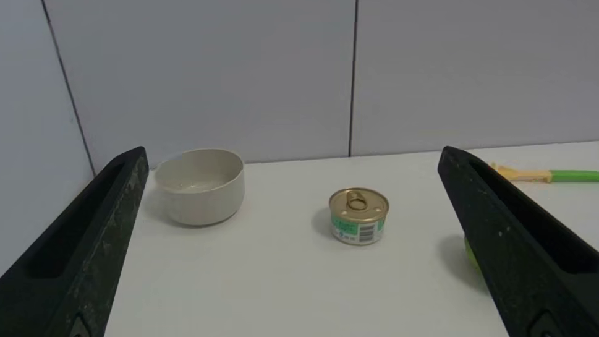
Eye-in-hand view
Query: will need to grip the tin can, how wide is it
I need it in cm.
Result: Approximately 5.9 centimeters.
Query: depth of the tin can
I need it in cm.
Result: Approximately 43.4 centimeters.
